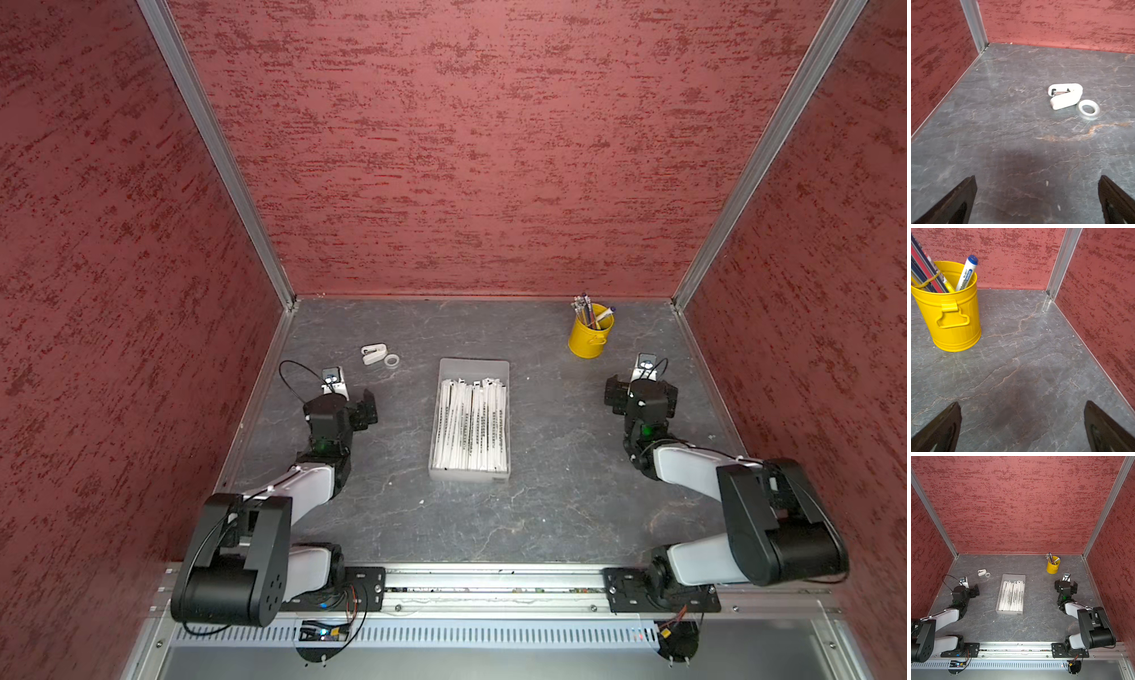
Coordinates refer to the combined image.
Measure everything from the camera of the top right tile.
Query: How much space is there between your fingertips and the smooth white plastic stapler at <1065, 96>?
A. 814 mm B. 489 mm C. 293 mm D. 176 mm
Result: D.
